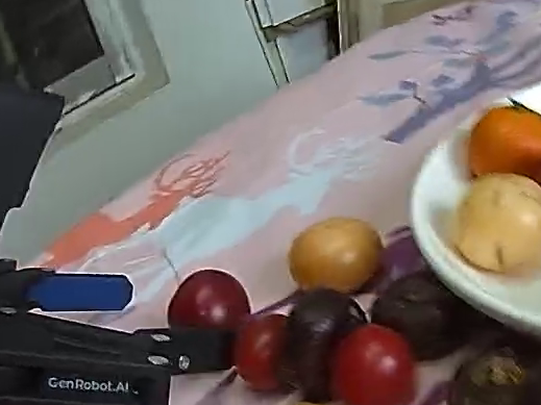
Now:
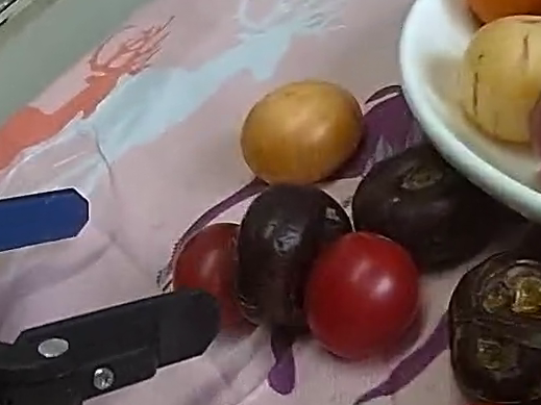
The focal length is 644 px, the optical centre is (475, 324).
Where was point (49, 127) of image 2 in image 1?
[118, 232]
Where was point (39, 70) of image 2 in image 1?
[89, 181]
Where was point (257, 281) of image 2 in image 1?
[297, 353]
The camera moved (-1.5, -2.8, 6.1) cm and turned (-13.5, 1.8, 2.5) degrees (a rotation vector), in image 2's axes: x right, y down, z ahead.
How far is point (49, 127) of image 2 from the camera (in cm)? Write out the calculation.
In image 1: (118, 232)
Lens distortion: too large to triangulate
Depth ≈ 31.5 cm
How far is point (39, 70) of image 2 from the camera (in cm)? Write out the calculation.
In image 1: (89, 181)
Lens distortion: too large to triangulate
Depth ≈ 96.3 cm
